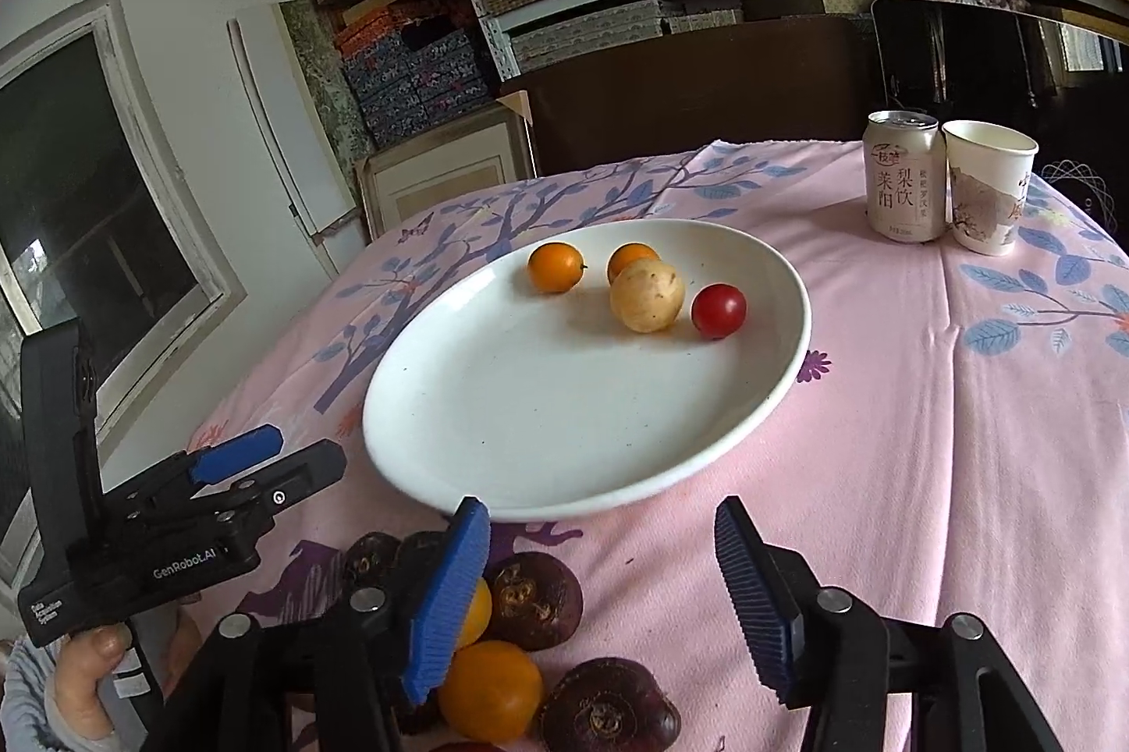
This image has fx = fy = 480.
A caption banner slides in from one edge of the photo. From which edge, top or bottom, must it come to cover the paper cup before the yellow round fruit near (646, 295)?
top
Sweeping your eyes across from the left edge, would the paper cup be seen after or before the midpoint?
after
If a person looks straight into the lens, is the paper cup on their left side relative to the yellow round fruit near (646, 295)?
yes
